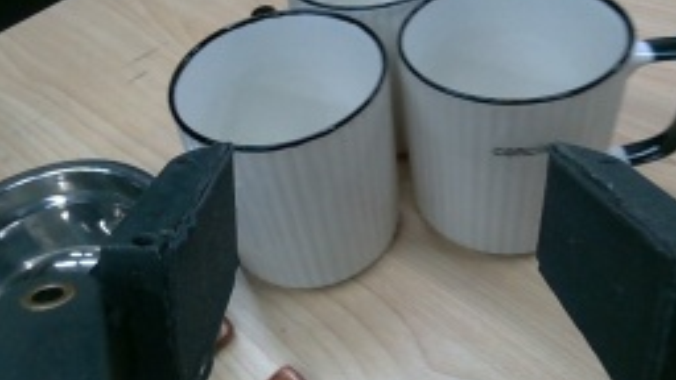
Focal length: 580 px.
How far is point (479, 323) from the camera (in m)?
0.239
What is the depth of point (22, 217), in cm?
27.7
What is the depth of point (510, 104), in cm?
19.3
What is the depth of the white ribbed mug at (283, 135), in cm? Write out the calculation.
Physical span: about 12.0 cm
Opposite edges: (271, 14), (298, 285)
Span in pixels = sqrt((298 - 271)^2 + (285 - 14)^2) = 272 px
Distance from the camera = focal length * physical span / span in pixels = 580 * 12.0 / 272 = 25.6 cm
